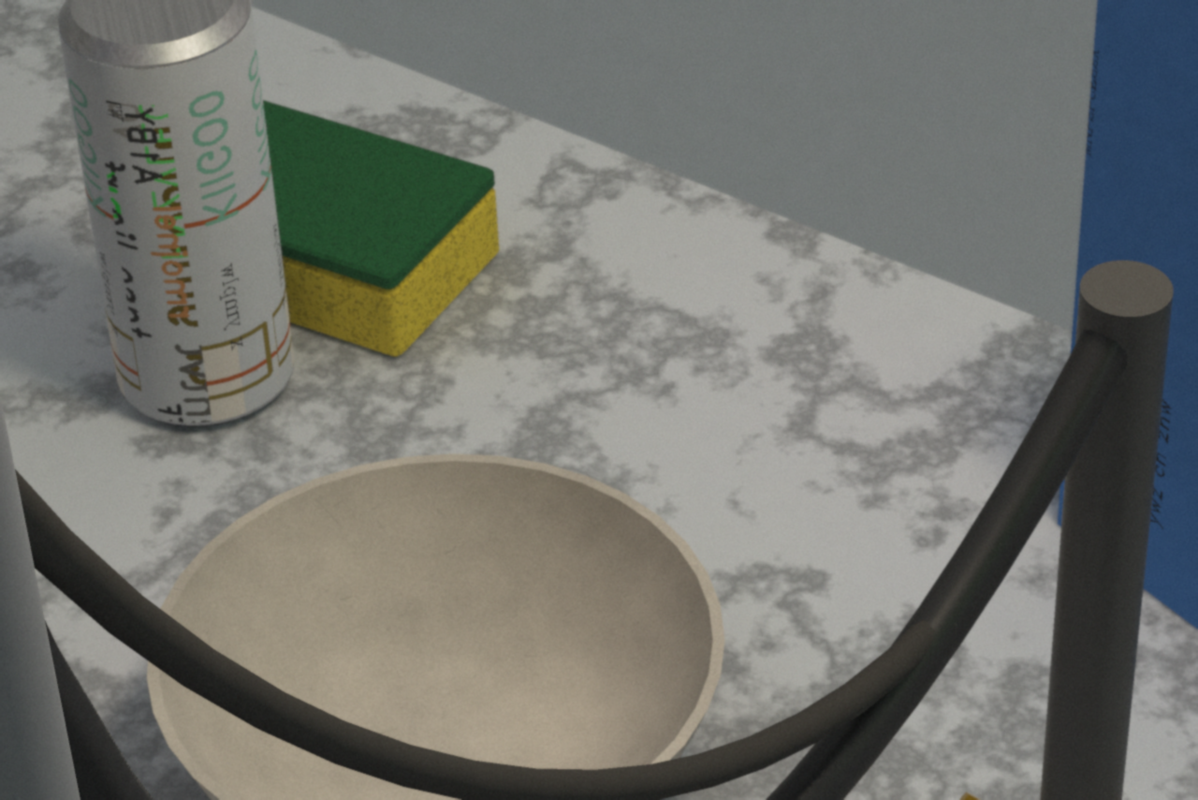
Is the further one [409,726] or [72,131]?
[72,131]

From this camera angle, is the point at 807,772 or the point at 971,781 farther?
the point at 971,781

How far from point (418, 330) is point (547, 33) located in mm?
1315

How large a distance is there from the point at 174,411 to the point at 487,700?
151 millimetres

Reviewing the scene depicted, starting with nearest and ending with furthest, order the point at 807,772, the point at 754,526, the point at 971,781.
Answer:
the point at 807,772, the point at 971,781, the point at 754,526

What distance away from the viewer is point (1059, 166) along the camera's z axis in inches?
83.40

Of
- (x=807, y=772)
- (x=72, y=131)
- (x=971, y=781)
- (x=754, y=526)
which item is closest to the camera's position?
(x=807, y=772)

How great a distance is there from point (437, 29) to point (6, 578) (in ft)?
6.322

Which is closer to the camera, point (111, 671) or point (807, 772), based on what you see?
point (807, 772)

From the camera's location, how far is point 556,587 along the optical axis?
0.858m

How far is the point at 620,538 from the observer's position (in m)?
0.846

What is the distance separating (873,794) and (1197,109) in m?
0.193

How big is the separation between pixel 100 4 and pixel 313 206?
0.393 feet

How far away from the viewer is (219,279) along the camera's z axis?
0.909 m

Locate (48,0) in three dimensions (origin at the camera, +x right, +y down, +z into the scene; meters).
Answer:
(-0.195, -0.141, 1.130)

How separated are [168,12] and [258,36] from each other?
0.776 feet

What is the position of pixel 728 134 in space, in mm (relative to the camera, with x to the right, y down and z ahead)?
(88, -179, 2160)

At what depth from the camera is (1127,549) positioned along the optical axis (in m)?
0.659

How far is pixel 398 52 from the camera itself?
7.384 feet

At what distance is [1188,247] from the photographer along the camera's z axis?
0.799 metres

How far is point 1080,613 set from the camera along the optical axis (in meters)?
0.672

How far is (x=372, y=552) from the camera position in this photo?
0.862 metres

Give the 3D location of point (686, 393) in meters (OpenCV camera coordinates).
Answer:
(0.026, -0.002, 0.949)
